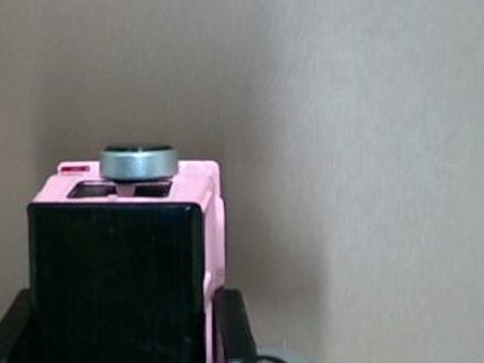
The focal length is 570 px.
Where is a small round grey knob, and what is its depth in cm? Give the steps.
Pixel: (125, 163)
Edge pixels: (100, 163), (177, 163)
Span in the image = 177 - 100 = 77 px
Real span ~ 1.9 cm
Distance from the camera = focal length * real span / span in the image = 570 * 1.9 / 77 = 14.1 cm
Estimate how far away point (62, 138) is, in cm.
18.3
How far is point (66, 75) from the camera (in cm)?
18.3
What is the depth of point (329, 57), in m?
0.173
